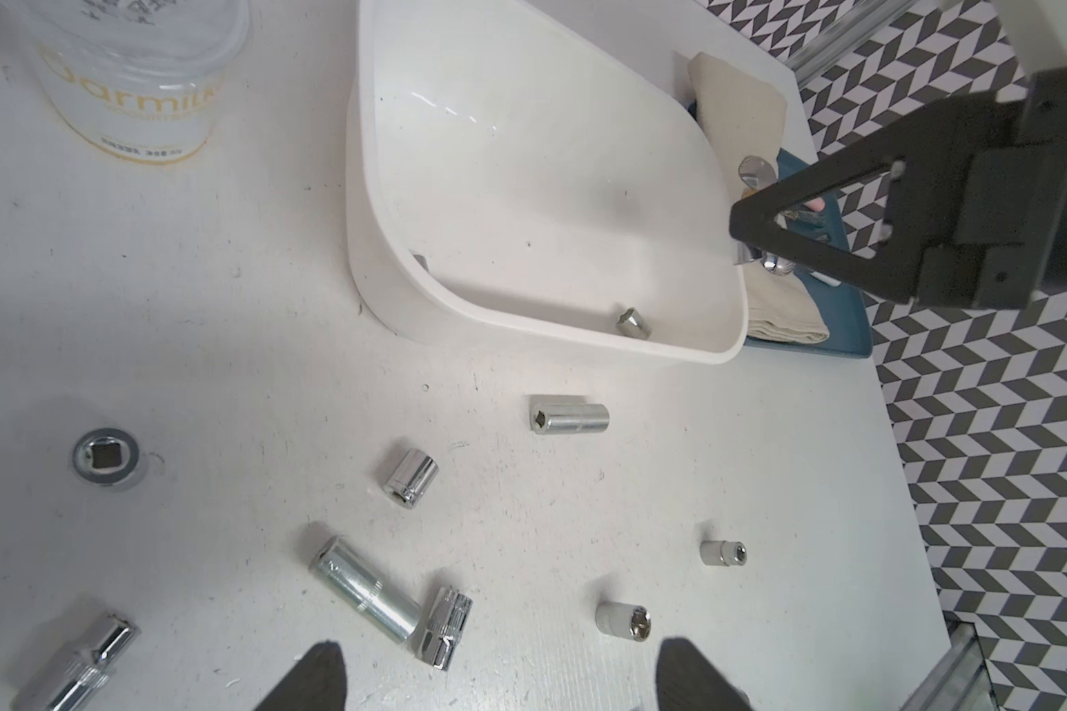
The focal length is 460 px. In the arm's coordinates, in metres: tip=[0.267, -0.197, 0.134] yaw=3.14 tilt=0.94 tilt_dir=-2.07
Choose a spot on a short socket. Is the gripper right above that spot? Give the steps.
Short socket: pixel (722, 553)
Going straight down, the gripper lands at: (312, 592)
Gap right in the picture ≈ 0.264 m
Gap up in the picture ≈ 0.010 m
Picture right, in the arm's axes = (cos(yaw), sin(yaw)) = (cos(3.14), sin(3.14)) = (-1.000, 0.002)
Picture up, in the arm's axes = (-sin(yaw), cos(yaw)) = (-0.002, -1.000)
Move = gap right × picture right + gap up × picture up = 0.264 × (-1.000, 0.002) + 0.010 × (-0.002, -1.000) = (-0.264, -0.009) m
Goal = tip + move = (0.267, -0.197) + (-0.264, -0.009) = (0.003, -0.206) m
Distance to move = √((-0.264)² + (-0.009)²) = 0.264 m
Lined up (within 0.02 m)? 0.264 ≥ 0.02, so no
